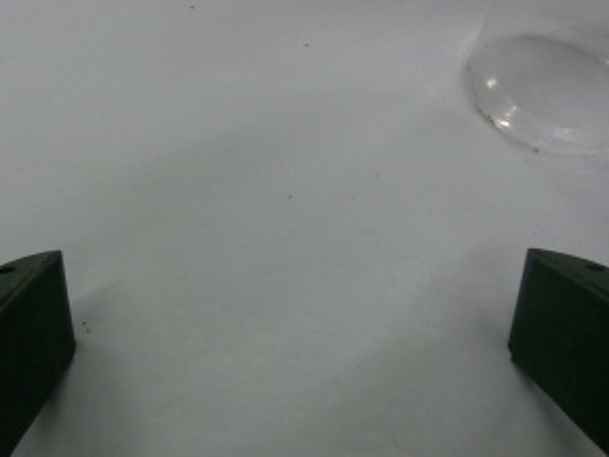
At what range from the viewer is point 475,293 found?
112 mm

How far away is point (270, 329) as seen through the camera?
10.2 centimetres

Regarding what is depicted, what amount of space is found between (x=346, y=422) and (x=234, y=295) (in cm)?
3.6

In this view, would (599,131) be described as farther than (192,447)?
Yes

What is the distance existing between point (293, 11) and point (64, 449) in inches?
5.68

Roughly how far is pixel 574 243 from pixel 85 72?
145mm

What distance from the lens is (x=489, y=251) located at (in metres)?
0.117

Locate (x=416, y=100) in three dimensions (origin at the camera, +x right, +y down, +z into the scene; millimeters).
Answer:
(33, -38, 141)

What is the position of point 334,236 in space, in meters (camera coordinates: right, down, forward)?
(0.007, 0.002, 0.115)

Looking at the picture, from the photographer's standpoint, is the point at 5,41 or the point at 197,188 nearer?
the point at 197,188

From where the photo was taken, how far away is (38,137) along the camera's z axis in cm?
12.2

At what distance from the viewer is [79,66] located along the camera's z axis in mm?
136

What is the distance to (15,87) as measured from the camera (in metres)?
0.130

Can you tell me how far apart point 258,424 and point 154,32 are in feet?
0.407

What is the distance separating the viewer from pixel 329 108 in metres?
0.136

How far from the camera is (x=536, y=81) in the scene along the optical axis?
0.147 metres

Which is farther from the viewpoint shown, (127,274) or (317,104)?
(317,104)
